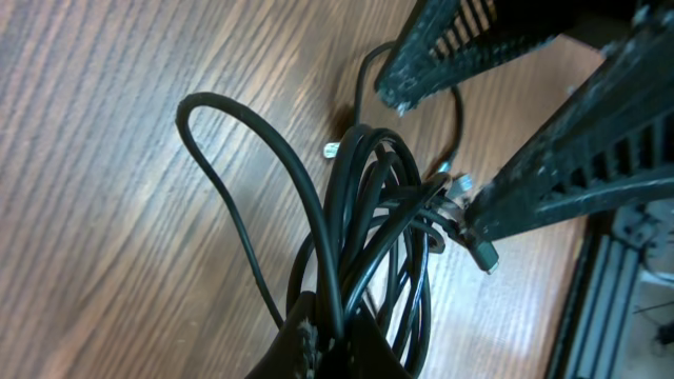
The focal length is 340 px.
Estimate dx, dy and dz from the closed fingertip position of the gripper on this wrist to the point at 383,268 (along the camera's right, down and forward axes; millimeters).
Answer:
(37, 28, 173)

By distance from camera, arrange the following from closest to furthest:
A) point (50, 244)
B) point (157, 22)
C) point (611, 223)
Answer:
point (50, 244) → point (157, 22) → point (611, 223)

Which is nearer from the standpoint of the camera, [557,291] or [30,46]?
[30,46]

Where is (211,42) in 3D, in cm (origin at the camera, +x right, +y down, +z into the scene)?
(-8.8, -10.2, 23.5)

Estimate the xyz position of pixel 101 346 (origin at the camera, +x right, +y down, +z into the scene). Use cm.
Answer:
(-14.6, 9.7, 20.9)

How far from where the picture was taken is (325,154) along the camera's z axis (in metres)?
0.256

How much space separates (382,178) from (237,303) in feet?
0.564

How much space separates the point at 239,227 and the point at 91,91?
0.414ft

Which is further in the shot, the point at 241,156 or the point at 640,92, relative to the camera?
the point at 241,156

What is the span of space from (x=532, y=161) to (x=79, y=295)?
0.819 feet

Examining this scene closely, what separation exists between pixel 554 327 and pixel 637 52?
33.2 centimetres

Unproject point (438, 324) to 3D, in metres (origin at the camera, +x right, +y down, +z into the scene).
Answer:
(0.083, 0.111, 0.280)

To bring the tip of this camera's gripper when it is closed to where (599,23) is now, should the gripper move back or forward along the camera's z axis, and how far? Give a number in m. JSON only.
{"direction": "forward", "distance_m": 0.028}

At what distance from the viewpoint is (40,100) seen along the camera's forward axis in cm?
20.4

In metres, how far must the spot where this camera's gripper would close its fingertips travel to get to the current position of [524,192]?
0.058

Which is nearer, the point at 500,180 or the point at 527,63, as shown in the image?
the point at 500,180

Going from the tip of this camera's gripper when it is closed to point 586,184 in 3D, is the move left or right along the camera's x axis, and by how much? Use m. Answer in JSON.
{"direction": "right", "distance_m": 0.061}

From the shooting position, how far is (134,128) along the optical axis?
0.219 meters

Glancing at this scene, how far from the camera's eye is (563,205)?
84 millimetres

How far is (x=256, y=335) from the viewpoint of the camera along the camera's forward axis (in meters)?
0.237

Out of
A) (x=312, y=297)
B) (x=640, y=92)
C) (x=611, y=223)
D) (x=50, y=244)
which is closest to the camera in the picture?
(x=640, y=92)

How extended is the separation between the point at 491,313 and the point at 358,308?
261 mm

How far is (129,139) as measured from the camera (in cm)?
21.8

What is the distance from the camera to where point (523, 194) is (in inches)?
3.16

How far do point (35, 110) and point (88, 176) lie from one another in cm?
4.9

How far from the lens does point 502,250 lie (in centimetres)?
30.2

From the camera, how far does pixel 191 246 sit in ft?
0.743
